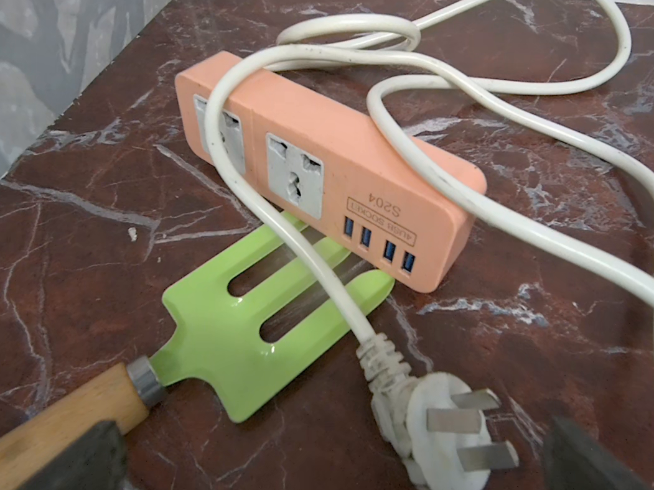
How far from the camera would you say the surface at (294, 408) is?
170 mm
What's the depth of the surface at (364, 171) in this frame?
166 mm
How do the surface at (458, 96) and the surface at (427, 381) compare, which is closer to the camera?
the surface at (427, 381)
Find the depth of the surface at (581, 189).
221 mm
